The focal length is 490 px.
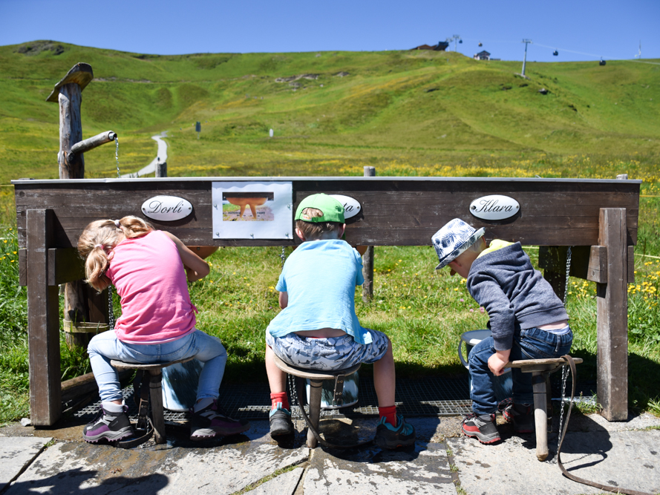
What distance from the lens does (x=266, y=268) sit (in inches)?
260

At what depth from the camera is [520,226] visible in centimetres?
306

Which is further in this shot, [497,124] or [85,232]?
[497,124]

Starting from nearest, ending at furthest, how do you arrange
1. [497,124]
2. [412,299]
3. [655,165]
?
[412,299], [655,165], [497,124]

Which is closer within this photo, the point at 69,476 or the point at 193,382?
the point at 69,476

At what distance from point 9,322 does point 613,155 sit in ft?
85.1

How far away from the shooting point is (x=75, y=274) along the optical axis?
130 inches

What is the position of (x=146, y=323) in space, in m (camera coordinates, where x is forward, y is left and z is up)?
(2.56, 0.96, -0.40)

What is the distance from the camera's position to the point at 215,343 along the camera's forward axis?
284 centimetres

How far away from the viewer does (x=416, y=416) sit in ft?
10.0

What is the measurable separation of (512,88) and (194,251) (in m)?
75.2

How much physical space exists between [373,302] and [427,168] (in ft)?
54.4

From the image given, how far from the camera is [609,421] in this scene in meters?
2.96

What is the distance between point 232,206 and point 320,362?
3.98 feet

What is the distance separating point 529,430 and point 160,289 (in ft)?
7.33

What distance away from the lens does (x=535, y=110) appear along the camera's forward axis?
61834mm

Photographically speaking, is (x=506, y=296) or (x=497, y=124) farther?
(x=497, y=124)

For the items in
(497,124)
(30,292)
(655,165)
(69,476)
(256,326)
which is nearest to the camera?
(69,476)

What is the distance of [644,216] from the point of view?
29.2ft

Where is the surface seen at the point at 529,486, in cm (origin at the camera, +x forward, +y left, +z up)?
(230, -95, -114)

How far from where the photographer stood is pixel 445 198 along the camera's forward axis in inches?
120

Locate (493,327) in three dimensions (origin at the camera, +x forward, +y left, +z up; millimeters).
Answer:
(2468, -833, -409)

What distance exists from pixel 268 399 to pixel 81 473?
1.21 meters
